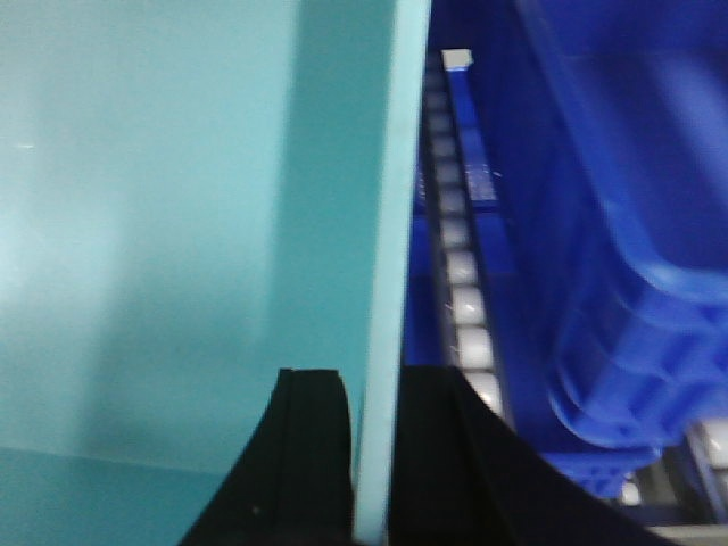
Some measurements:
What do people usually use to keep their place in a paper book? A bookmark
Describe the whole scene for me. A pale teal plastic container fills the left side of the view, with dark gripper fingers at its rim near the bottom. Behind it is a blue rack with a row of small whitish rollers. Another container, deep blue, is on the right, and the image is rather blurry.
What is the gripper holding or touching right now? The dark gripper fingers appear to be gripping the rim of a plastic bin.
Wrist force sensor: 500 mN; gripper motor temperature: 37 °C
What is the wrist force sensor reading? 500 mN
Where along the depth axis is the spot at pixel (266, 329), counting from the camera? 20.1 cm.
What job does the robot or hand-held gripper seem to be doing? Moving a bin at a roller rack
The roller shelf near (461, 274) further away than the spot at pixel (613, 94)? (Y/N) N.
